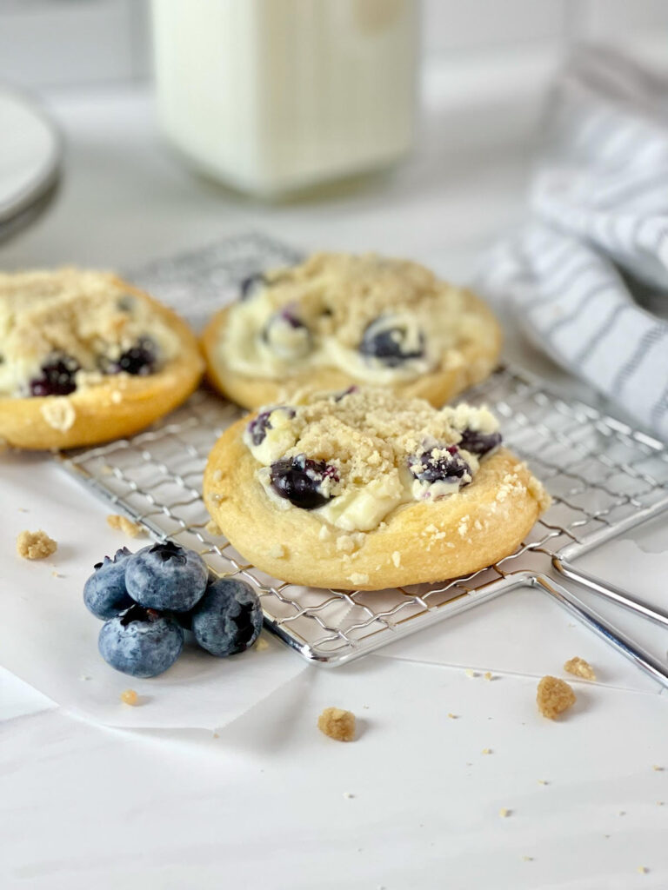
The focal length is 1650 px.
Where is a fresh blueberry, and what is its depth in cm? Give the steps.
Position in the image: (141, 641)
Opposite edges: (98, 642), (183, 640)
Size in the image = sqrt((183 - 98)^2 + (642 - 640)^2) = 85 px
Physical size ≈ 1.6 cm
Depth = focal length * physical size / size in the image = 1650 * 1.6 / 85 = 31.1 cm
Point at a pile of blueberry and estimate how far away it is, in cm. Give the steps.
Position in the image: (168, 608)
Opposite edges: (83, 601), (260, 616)
Size in the image = sqrt((260 - 83)^2 + (616 - 601)^2) = 178 px
Physical size ≈ 3.4 cm
Depth = focal length * physical size / size in the image = 1650 * 3.4 / 178 = 31.5 cm
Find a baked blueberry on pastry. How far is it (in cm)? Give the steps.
Position in the image: (370, 491)
Opposite edges: (204, 483), (549, 499)
Size in the image = sqrt((549 - 204)^2 + (499 - 483)^2) = 345 px
Physical size ≈ 7.2 cm
Depth = focal length * physical size / size in the image = 1650 * 7.2 / 345 = 34.4 cm
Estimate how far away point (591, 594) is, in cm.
34.0
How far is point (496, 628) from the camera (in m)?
0.33
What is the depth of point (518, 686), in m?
0.32
